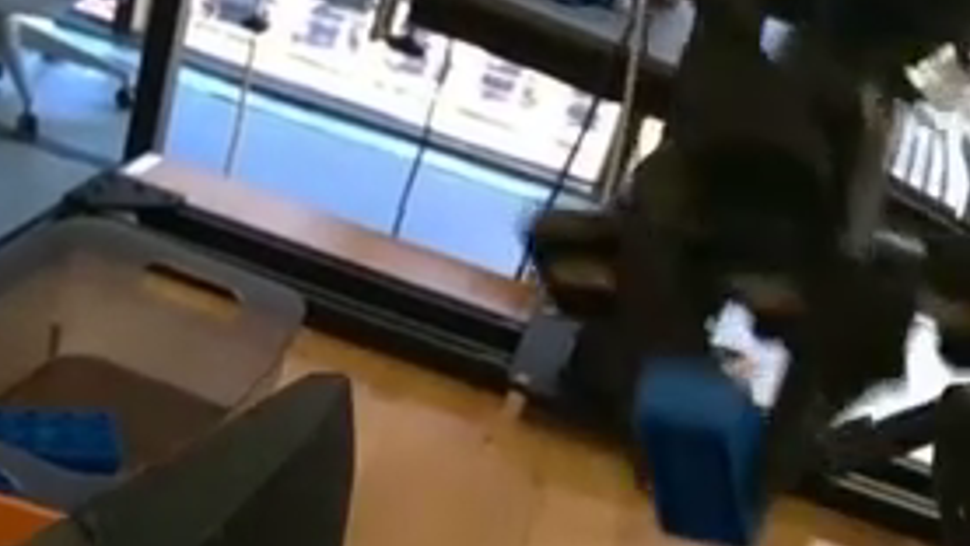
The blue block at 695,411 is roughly 37 mm across.
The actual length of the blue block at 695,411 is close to 61 mm.
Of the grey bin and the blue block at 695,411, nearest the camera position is the blue block.
